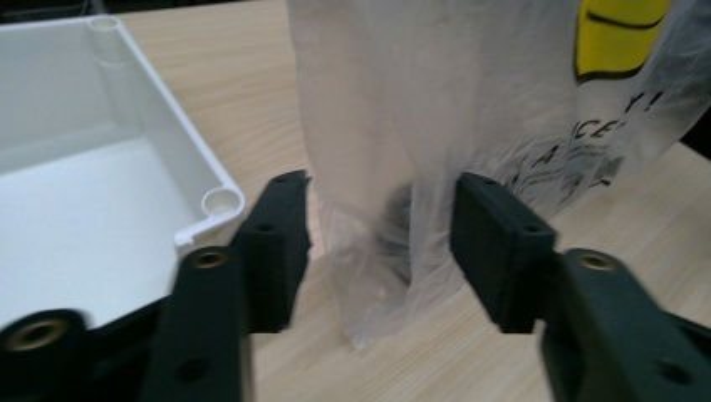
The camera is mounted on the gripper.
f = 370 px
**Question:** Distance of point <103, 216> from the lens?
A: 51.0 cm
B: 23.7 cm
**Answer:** B

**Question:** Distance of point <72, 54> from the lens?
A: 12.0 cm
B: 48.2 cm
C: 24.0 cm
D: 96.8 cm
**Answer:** C

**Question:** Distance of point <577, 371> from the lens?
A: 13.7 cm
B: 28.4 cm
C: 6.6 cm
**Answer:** C

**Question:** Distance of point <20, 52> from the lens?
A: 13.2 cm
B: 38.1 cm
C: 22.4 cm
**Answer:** C

